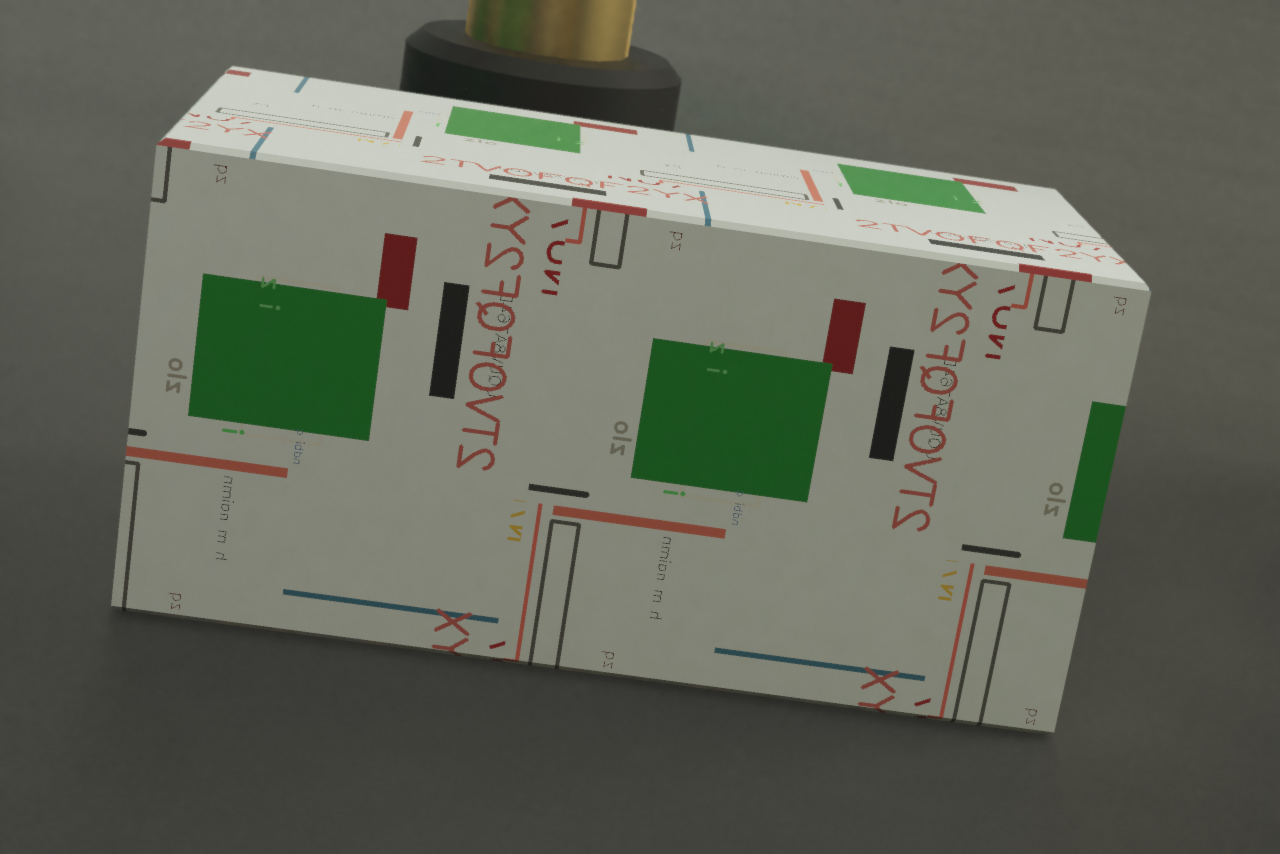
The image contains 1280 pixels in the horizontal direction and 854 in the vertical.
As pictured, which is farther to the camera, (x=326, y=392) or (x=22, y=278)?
(x=22, y=278)

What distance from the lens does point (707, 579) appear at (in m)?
0.320

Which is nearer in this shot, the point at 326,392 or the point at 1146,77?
the point at 326,392

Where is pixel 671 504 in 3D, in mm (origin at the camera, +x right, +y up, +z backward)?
(4, -10, -317)

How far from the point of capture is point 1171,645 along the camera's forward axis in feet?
1.218

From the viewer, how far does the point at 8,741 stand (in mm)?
279

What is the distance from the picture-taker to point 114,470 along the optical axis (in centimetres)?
37.3

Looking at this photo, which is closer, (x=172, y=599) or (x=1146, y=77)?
(x=172, y=599)

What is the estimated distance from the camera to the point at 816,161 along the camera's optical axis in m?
0.361

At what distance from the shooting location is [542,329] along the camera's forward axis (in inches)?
12.21

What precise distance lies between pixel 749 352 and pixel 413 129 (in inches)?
2.36

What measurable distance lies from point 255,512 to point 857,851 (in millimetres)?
91

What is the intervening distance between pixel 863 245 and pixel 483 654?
0.074 meters

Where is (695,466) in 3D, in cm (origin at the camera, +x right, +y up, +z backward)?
(0.7, -0.5, -31.6)

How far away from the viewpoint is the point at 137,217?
1.754 ft

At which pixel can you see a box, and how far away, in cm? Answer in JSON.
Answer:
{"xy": [620, 401], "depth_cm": 31.3}

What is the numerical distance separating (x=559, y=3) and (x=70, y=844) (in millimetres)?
394

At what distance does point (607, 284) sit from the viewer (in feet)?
1.012
